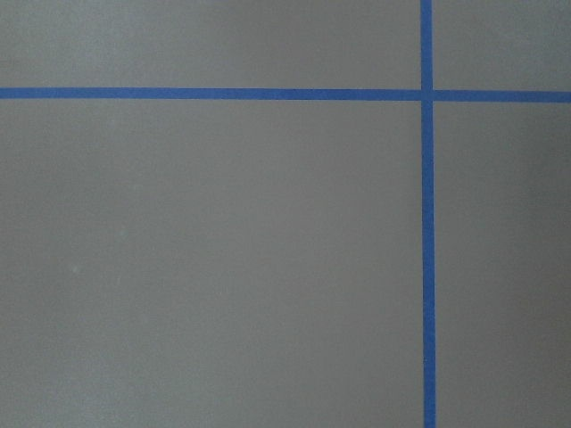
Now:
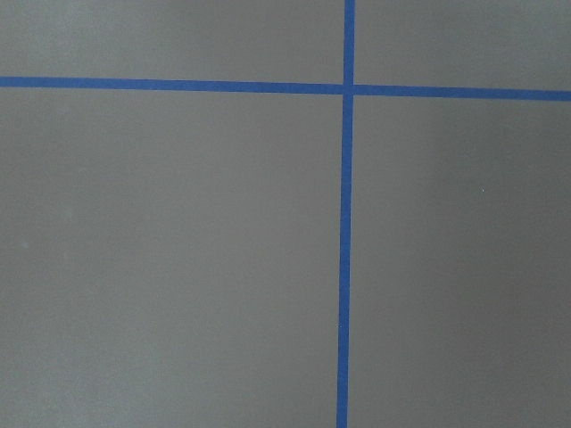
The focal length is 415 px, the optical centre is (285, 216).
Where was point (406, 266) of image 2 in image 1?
[498, 290]
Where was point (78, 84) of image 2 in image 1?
[133, 94]
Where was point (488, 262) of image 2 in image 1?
out of view
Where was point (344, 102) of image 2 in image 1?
[423, 109]
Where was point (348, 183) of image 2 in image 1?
[429, 198]
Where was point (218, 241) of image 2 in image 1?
[285, 263]
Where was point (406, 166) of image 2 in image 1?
[494, 178]
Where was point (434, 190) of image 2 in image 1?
[526, 205]
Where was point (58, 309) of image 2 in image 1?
[110, 340]
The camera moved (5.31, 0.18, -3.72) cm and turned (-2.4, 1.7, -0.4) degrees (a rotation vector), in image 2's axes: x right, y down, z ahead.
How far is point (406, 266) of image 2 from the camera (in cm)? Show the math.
Same point in image 1: (498, 290)
Lens distortion: small
Without the rotation = (498, 290) rotated by (2.4, -1.7, 0.4) degrees = (481, 273)
Shift in x = 481 - 406 = 75 px
Pixels from centre = 481 - 285 = 196 px
Depth = (focal length * move right - pixels from centre * move ahead) / shift = (415 * 5.31 - 196 * (-3.72)) / 75 = (2203.65 - (-729.12)) / 75 = 2932.77 / 75 = 39.1 cm
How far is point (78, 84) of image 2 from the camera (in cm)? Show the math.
Same point in image 1: (133, 94)
Lens distortion: small
Without the rotation = (133, 94) rotated by (2.4, -1.7, 0.4) degrees = (118, 72)
Shift in x = 118 - 78 = 40 px
Pixels from centre = 118 - 285 = -167 px
Depth = (focal length * move right - pixels from centre * move ahead) / shift = (415 * 5.31 - (-167) * (-3.72)) / 40 = (2203.65 - 621.24) / 40 = 1582.41 / 40 = 39.6 cm
